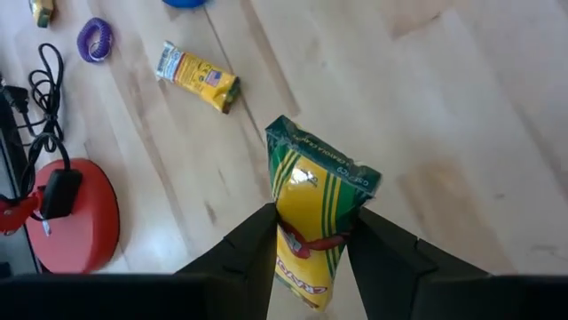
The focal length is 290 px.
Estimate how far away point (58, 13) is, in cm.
37.1
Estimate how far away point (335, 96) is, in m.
0.229
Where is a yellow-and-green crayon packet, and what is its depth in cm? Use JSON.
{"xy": [324, 187], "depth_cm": 8.5}
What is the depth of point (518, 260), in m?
0.183
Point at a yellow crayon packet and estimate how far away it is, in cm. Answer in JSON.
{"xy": [184, 69], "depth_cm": 26.6}
